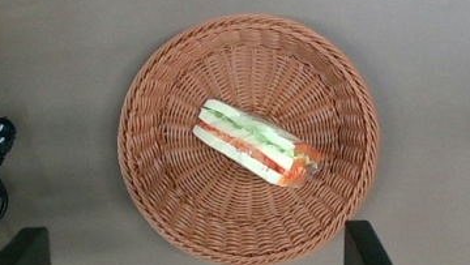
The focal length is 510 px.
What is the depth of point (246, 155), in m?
0.527
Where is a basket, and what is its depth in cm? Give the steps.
Pixel: (158, 171)
Endpoints: (118, 140), (377, 140)
Apparent size = 377 − 118 = 259 px
Physical size ≈ 29.3 cm
Depth = focal length × physical size / apparent size = 510 × 29.3 / 259 = 57.7 cm
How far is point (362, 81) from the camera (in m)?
0.568
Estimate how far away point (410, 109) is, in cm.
63.1
